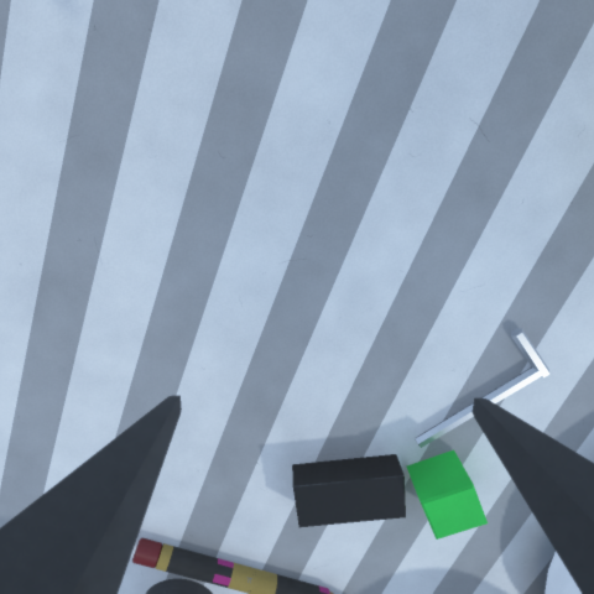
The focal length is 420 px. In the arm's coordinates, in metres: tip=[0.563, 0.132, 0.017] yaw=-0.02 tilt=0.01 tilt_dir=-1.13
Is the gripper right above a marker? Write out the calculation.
Marker: at (218, 571)
Where the gripper would land: (305, 278)
Gap right in the picture ≈ -0.047 m
Gap up in the picture ≈ -0.177 m
Picture right, in the arm's axes = (cos(yaw), sin(yaw)) = (cos(-0.02), sin(-0.02)) = (1.000, -0.020)
Picture up, in the arm's axes = (-sin(yaw), cos(yaw)) = (0.020, 1.000)
Move = gap right × picture right + gap up × picture up = -0.047 × (1.000, -0.020) + (-0.177) × (0.020, 1.000) = (-0.051, -0.176) m
New position = tip + move = (0.563, 0.132) + (-0.051, -0.176) = (0.512, -0.044) m
Length of the move = √((-0.051)² + (-0.176)²) = 0.183 m
Lined up (within 0.02 m)? 0.183 ≥ 0.02, so no
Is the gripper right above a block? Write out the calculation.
Block: at (349, 490)
Where the gripper would land: (305, 278)
Gap right in the picture ≈ 0.025 m
Gap up in the picture ≈ -0.111 m
Picture right, in the arm's axes = (cos(yaw), sin(yaw)) = (cos(-0.02), sin(-0.02)) = (1.000, -0.020)
Picture up, in the arm's axes = (-sin(yaw), cos(yaw)) = (0.020, 1.000)
Move = gap right × picture right + gap up × picture up = 0.025 × (1.000, -0.020) + (-0.111) × (0.020, 1.000) = (0.023, -0.112) m
New position = tip + move = (0.563, 0.132) + (0.023, -0.112) = (0.586, 0.020) m
Length of the move = √(0.023² + (-0.112)²) = 0.114 m
Lined up (within 0.02 m)? 0.114 ≥ 0.02, so no
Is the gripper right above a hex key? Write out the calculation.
Hex key: at (496, 392)
Where the gripper would land: (305, 278)
Gap right in the picture ≈ 0.099 m
Gap up in the picture ≈ -0.060 m
Picture right, in the arm's axes = (cos(yaw), sin(yaw)) = (cos(-0.02), sin(-0.02)) = (1.000, -0.020)
Picture up, in the arm's axes = (-sin(yaw), cos(yaw)) = (0.020, 1.000)
Move = gap right × picture right + gap up × picture up = 0.099 × (1.000, -0.020) + (-0.060) × (0.020, 1.000) = (0.098, -0.062) m
New position = tip + move = (0.563, 0.132) + (0.098, -0.062) = (0.661, 0.070) m
Length of the move = √(0.098² + (-0.062)²) = 0.116 m
Lined up (within 0.02 m)? 0.116 ≥ 0.02, so no
